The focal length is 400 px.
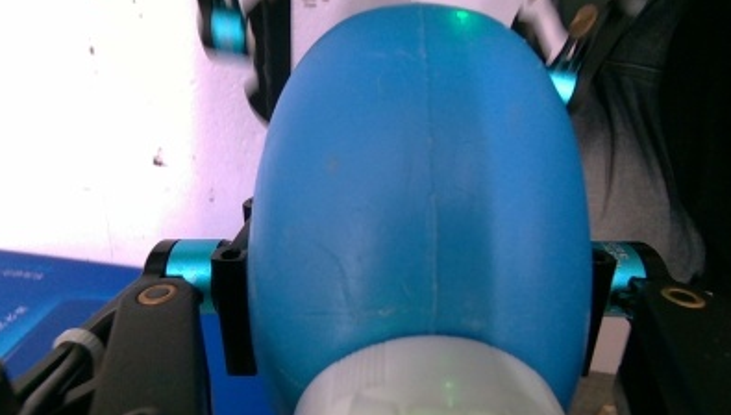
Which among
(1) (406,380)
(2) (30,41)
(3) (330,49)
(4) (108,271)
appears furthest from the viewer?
(4) (108,271)

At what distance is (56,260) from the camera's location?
0.955 ft

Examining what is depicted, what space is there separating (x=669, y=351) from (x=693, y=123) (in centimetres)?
33.7

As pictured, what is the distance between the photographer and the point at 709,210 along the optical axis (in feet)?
1.062

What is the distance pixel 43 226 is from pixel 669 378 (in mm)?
359

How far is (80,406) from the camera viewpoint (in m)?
0.060

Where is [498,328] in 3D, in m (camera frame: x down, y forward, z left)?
(0.019, 0.062, -0.021)

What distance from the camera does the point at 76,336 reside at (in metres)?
0.068

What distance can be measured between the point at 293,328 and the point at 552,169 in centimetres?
5.1

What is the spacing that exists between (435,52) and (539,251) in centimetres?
3.8

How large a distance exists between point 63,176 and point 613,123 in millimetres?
451

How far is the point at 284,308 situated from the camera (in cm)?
6.7

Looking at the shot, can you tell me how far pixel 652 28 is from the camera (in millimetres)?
341

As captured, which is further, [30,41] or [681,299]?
[30,41]

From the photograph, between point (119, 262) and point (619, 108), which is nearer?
point (119, 262)

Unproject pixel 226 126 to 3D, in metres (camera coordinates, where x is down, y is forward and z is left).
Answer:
(-0.053, 0.261, 0.091)

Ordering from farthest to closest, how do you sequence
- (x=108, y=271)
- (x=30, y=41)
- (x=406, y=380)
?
(x=108, y=271) → (x=30, y=41) → (x=406, y=380)

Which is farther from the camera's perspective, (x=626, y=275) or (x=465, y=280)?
(x=626, y=275)

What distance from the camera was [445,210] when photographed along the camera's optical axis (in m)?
0.064

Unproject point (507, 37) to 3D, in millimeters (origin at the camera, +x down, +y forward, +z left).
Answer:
(-33, 78, -27)

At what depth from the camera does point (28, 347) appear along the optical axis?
0.214 metres

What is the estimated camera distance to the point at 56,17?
0.236 metres

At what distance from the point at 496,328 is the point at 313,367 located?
1.16 inches
